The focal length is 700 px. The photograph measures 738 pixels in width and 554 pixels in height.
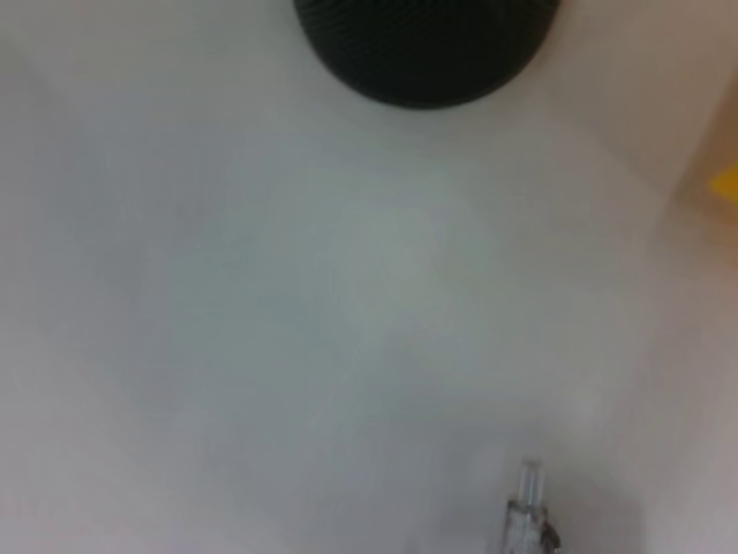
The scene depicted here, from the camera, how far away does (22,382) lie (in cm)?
20.8

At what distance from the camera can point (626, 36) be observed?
212 millimetres

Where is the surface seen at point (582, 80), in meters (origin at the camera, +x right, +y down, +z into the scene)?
(0.062, -0.060, 0.211)

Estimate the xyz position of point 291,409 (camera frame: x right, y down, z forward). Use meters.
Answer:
(-0.025, 0.038, 0.204)

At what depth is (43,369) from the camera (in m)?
0.208

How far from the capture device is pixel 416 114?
0.213 m

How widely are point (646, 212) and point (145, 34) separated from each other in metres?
0.162

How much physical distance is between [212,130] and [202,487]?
0.106 meters

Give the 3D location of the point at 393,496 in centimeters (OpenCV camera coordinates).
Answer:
(0.5, 6.2, 19.9)

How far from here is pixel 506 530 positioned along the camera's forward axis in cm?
19.3

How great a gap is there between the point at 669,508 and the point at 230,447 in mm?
125

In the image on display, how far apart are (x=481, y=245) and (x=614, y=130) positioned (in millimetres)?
52

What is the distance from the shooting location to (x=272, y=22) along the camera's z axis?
21.8cm

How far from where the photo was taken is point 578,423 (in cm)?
19.9

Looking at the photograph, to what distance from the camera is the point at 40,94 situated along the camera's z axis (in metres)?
0.219

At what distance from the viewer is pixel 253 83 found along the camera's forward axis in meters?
0.216

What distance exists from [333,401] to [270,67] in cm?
10.4

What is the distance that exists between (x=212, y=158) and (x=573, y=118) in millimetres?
110
